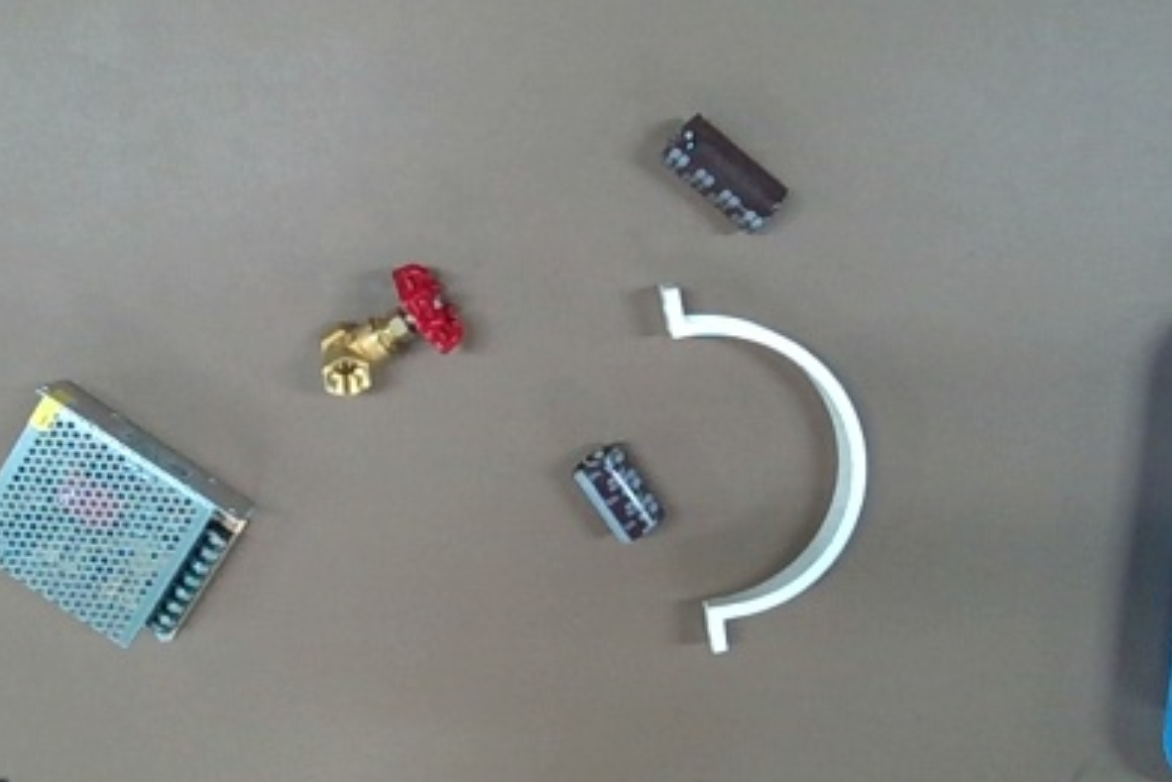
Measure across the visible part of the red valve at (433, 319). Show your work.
Actual size ≈ 5.0 cm
Endpoints: (402, 265), (452, 350)
Size in the image = √((452 − 402)² + (350 − 265)²) = 99 px
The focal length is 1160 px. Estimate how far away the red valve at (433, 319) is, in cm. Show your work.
Distance from the camera = focal length × actual size / size in the image = 1160 × 5.0 / 99 = 58.6 cm
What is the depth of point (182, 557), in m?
0.630
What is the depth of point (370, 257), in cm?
62.0
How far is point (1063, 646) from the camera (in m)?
0.629
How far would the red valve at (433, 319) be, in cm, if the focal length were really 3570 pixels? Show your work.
Distance from the camera = focal length × actual size / size in the image = 3570 × 5.0 / 99 = 180.3 cm
